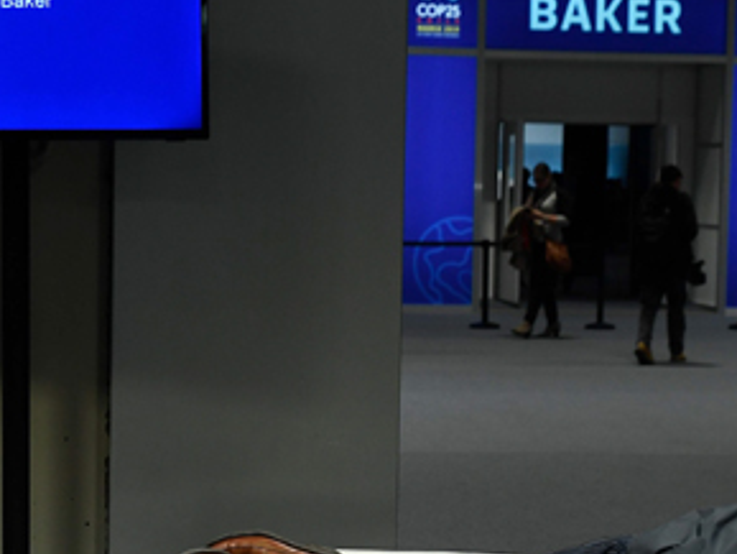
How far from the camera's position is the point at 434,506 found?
7960 millimetres

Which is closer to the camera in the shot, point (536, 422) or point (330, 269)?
point (330, 269)

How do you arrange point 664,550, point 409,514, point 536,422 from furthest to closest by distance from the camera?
point 536,422, point 409,514, point 664,550

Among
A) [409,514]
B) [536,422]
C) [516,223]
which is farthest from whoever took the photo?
[516,223]

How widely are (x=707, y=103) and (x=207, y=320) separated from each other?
46.5 feet

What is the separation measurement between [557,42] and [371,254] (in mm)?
13332

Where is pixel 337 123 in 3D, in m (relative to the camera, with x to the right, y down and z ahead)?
(-0.07, -0.36, 4.41)

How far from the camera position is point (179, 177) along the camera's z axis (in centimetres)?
437

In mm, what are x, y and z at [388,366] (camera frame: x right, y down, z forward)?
(49, 215, 4430)

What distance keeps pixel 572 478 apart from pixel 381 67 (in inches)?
184

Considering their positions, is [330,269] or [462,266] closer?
[330,269]

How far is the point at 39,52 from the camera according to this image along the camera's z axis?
3.98m

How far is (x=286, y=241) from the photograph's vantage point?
4.41 meters

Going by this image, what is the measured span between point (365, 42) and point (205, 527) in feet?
3.98

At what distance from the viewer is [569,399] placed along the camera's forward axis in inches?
454

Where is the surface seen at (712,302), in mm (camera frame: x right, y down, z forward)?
(3410, 245, 18053)

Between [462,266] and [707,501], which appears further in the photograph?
[462,266]

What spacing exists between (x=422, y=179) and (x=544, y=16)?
192 cm

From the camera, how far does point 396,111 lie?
14.6 ft

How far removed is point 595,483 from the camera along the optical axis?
8.62 metres

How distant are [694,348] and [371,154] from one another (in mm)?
10623

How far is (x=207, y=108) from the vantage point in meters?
4.16

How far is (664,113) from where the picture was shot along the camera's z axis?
59.5 feet
